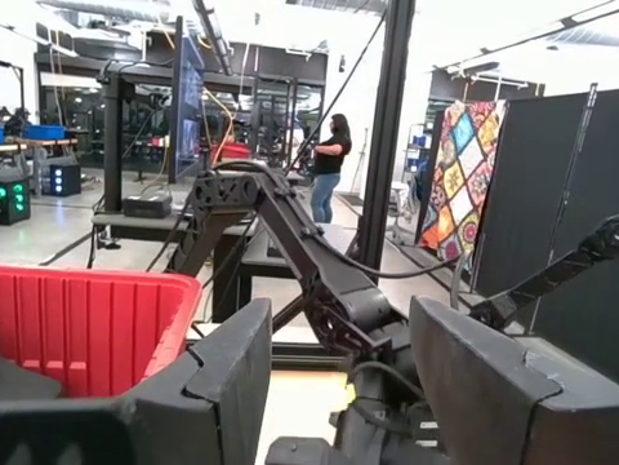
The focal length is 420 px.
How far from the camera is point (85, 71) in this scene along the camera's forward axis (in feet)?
17.871

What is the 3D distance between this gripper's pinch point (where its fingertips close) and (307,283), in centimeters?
32.0

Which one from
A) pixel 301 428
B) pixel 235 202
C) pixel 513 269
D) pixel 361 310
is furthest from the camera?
pixel 513 269

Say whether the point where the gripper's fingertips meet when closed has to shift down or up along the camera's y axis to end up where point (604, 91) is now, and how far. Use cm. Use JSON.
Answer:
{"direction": "up", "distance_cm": 89.6}

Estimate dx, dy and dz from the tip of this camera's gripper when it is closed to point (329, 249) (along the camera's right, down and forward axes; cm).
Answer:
(1.3, -0.1, 34.1)

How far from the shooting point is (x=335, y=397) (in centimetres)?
69.4

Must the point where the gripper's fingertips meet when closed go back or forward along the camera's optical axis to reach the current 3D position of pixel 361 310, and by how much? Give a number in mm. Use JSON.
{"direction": "forward", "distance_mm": 284}

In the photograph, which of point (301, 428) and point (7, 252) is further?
point (7, 252)

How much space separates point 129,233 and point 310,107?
4.725 meters

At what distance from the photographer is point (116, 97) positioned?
113.8 centimetres

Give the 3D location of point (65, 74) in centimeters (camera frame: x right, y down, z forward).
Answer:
(-321.1, -207.3, 538.6)

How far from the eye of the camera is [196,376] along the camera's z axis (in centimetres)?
6.3

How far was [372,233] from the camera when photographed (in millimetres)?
724

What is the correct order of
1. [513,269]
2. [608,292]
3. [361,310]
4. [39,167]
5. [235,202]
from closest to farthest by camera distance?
[361,310] → [235,202] → [608,292] → [513,269] → [39,167]

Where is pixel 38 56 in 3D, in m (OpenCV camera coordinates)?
(-3.541, -2.294, 5.334)

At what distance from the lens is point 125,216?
1.182 m

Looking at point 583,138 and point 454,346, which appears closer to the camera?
point 454,346

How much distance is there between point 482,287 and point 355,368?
3.501m

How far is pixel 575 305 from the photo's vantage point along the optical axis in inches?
106.48

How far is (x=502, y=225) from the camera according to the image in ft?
11.070

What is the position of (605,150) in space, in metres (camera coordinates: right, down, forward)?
(1.794, -0.496, 2.550)

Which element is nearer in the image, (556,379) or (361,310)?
(556,379)

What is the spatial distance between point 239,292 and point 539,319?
99.86 inches

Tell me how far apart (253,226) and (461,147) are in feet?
10.598

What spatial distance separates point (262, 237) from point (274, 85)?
454.4 cm

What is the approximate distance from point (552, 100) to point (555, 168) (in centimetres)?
50.7

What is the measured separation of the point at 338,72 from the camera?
5.511 metres
